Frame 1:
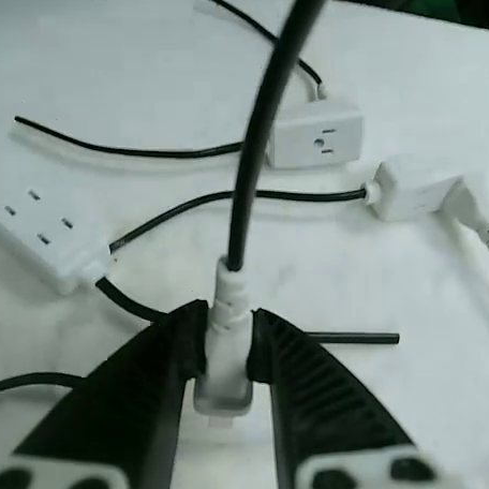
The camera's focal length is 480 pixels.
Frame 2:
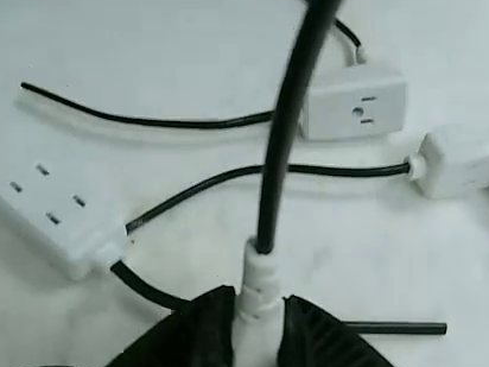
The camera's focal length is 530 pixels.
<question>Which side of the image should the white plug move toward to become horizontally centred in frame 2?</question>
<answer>Right.</answer>
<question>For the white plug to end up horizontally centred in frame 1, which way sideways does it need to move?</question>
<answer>Right.</answer>
